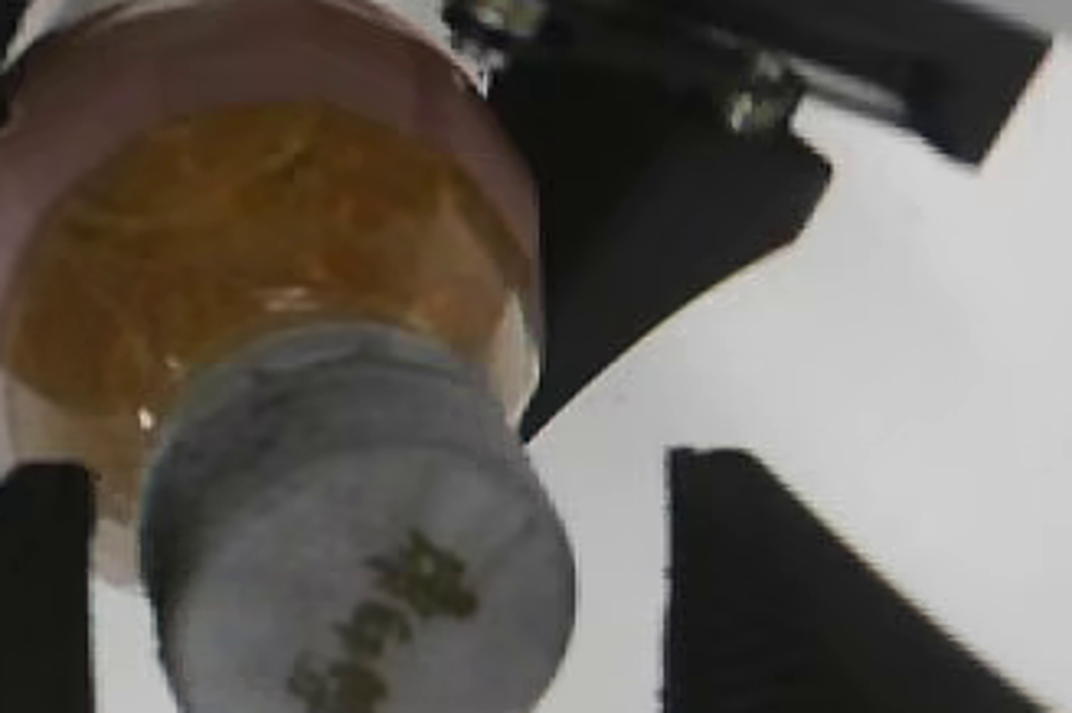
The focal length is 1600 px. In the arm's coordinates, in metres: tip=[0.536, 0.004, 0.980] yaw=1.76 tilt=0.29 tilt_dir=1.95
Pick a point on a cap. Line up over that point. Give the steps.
Cap: at (357, 560)
Going straight down, the gripper lands at: (390, 587)
Error right in the picture ≈ -0.006 m
Error up in the picture ≈ 0.010 m
Picture right, in the arm's axes = (cos(yaw), sin(yaw)) = (cos(1.76), sin(1.76)) = (-0.188, 0.982)
Picture up, in the arm's axes = (-sin(yaw), cos(yaw)) = (-0.982, -0.188)
Move = error right · picture right + error up · picture up = -0.006 · (-0.188, 0.982) + 0.010 · (-0.982, -0.188) = (-0.009, -0.008) m
Target = tip + move = (0.536, 0.004) + (-0.009, -0.008) = (0.527, -0.004) m
Length of the move = √((-0.009)² + (-0.008)²) = 0.012 m
Lined up before moving (within 0.02 m)? 0.012 < 0.02, so yes
